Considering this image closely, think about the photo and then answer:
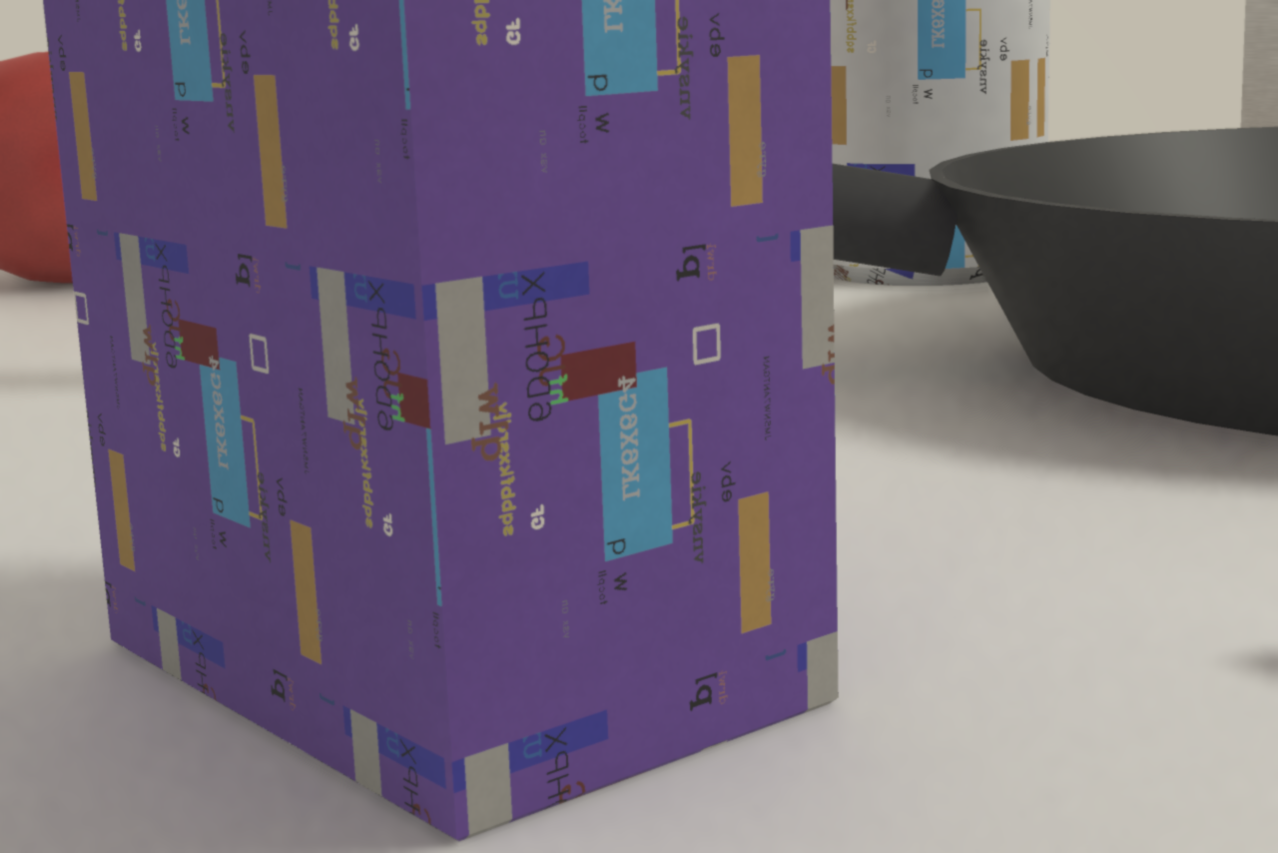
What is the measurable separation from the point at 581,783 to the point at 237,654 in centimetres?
5.2

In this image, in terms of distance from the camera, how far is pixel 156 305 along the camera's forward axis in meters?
0.232

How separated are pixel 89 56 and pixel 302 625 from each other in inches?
3.13

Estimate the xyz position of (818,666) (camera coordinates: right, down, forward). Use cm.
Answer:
(2.2, 3.0, 22.8)

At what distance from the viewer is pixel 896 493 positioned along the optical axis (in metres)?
0.327

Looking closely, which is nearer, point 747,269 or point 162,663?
point 747,269

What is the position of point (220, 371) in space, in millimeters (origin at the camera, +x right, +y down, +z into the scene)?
(-50, -7, 221)

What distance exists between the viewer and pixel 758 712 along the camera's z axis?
0.730ft

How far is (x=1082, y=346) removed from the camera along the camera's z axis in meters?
0.387

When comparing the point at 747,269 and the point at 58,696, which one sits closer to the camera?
the point at 747,269

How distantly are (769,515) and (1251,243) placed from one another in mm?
155

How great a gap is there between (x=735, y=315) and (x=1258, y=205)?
0.358 metres

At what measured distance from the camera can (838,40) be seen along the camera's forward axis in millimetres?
548

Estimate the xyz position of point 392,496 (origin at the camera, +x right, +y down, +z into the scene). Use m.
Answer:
(-0.026, 0.007, 0.194)

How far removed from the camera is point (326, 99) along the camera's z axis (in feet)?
0.625

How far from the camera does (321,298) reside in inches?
7.81

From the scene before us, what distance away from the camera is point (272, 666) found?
8.80 inches

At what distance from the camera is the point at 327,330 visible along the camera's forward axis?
0.199 meters

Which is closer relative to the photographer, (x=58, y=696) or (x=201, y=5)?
(x=201, y=5)

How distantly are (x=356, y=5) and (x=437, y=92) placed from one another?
13 millimetres
